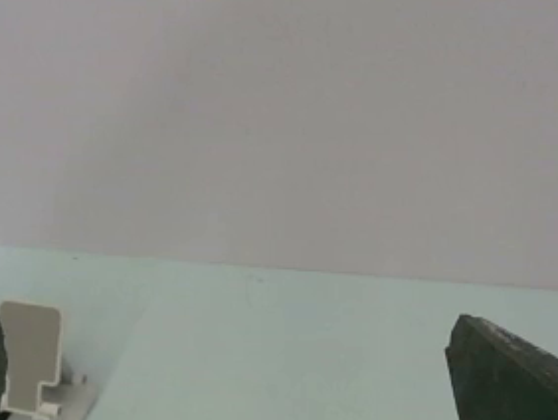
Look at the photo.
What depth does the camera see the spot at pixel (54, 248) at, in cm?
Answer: About 90.0 cm.
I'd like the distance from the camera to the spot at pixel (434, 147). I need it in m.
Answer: About 0.742 m.
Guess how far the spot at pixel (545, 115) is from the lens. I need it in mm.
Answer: About 706 mm.
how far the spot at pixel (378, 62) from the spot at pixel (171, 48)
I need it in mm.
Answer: About 195 mm.
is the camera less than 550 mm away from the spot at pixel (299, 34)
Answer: No.
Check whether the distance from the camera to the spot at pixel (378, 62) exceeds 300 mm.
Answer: Yes.
